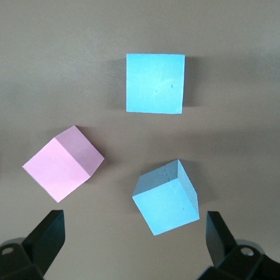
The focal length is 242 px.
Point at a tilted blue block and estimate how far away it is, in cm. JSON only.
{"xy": [166, 197], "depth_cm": 28.2}
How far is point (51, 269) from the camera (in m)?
0.408
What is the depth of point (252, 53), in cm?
28.7
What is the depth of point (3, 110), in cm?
34.0
